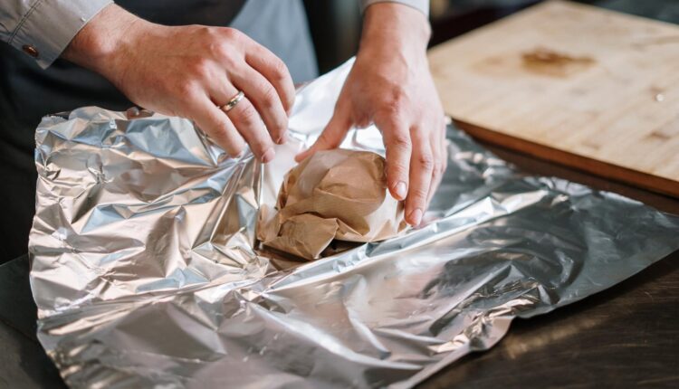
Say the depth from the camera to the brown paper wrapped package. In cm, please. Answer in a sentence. Relative to the camera, the brown paper wrapped package sits at a depth of 83.7 cm.
